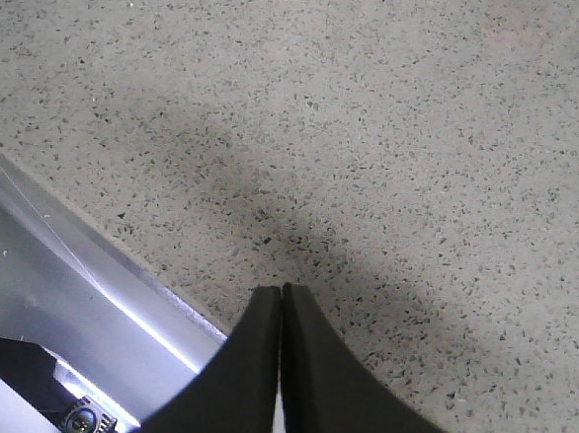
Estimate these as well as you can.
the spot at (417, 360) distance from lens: 213mm
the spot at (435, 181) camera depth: 249mm
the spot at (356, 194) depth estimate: 241mm
